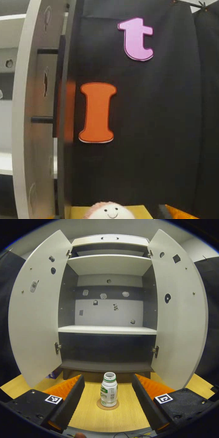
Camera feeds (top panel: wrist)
please estimate depth for pixel <122, 65>
(in cm) 100.1 cm
depth of pixel <32, 179>
(in cm) 23.7 cm
Along the viewing direction, how far away is pixel <34, 177>? (in cm) 24.9 cm
Give the depth of pixel <151, 207> relative to the camera. (in cm) 92.1 cm
What's the range from the camera to pixel <156, 62>? (in cm) 103.6 cm
Can you estimate how far pixel <34, 177> is from pixel <122, 65>? (in cm) 85.0 cm
What's the camera depth reading for pixel <199, 203>? (in cm) 90.8 cm
Determine the distance from pixel <156, 62> to pixel <76, 123>. (in cm) 55.2 cm
